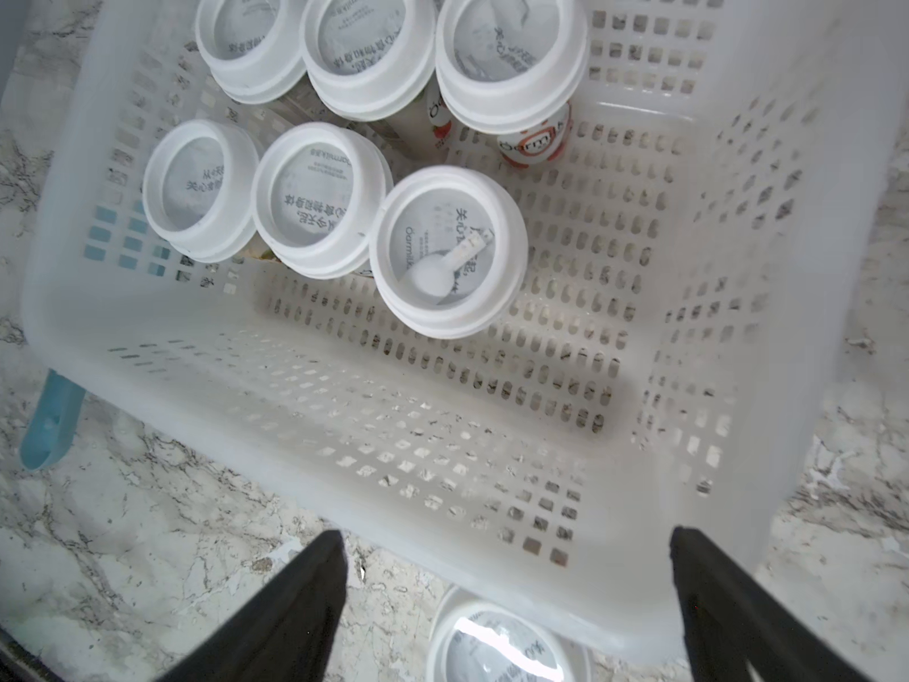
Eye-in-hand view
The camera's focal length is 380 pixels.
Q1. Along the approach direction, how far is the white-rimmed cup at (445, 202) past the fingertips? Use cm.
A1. 11.4 centimetres

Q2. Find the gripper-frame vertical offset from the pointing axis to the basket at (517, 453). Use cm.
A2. down 5.4 centimetres

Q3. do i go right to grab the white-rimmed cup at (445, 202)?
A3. no

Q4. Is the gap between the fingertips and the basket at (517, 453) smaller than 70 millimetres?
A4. no

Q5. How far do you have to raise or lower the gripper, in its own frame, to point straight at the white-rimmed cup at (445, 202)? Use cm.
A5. up 6.2 centimetres

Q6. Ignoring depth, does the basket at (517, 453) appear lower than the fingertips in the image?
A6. no

